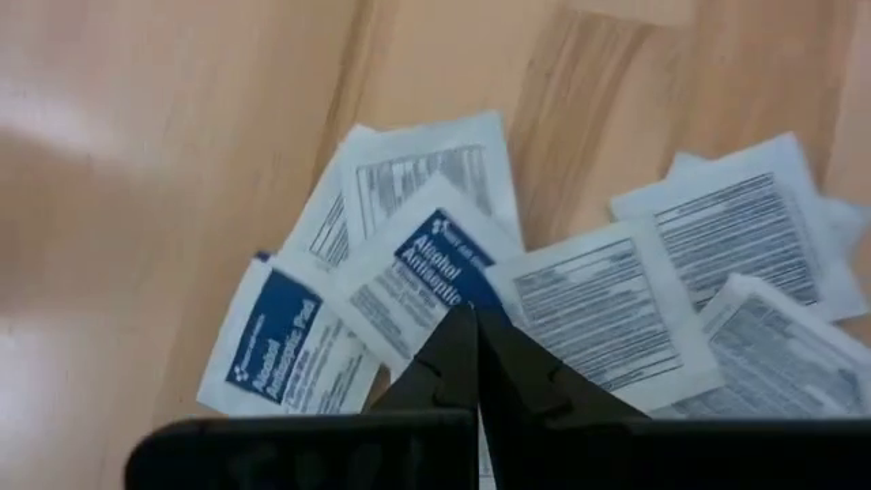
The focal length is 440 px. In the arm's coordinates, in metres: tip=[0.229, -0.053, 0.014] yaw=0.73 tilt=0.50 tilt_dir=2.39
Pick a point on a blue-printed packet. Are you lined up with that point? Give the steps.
Blue-printed packet: pixel (423, 266)
Spot straight below the gripper: (478, 324)
Gap right in the image ~ -0.014 m
Gap up in the image ~ 0.015 m
Image right, in the arm's axes = (cos(yaw), sin(yaw)) = (cos(0.73), sin(0.73)) = (0.745, 0.667)
Image up, in the arm's axes = (-sin(yaw), cos(yaw)) = (-0.667, 0.745)
Move = gap right * image right + gap up * image up = -0.014 * (0.745, 0.667) + 0.015 * (-0.667, 0.745) = (-0.020, 0.002) m
Goal = tip + move = (0.229, -0.053) + (-0.020, 0.002) = (0.209, -0.051) m
Length of the move = sqrt((-0.020)**2 + 0.002**2) = 0.02010 m
Lined up (within 0.02 m)? 0.02010 >= 0.02, so no
